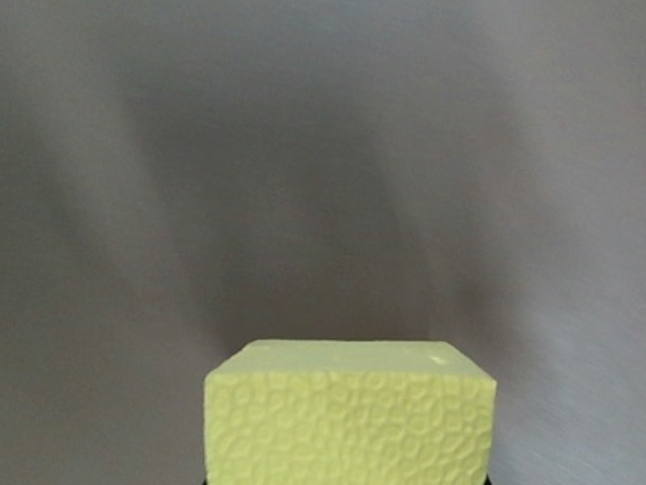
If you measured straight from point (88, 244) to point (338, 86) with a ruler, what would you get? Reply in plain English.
10.6 cm

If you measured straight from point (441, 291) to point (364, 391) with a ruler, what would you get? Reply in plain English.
9.4 cm

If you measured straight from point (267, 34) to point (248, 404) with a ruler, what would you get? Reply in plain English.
14.2 cm

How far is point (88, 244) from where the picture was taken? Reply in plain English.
Its depth is about 23.1 cm.

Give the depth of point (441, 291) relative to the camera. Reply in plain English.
Close to 20.6 cm.

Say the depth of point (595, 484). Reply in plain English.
Depth: 19.5 cm.

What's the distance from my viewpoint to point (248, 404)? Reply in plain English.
Maybe 12.0 cm.

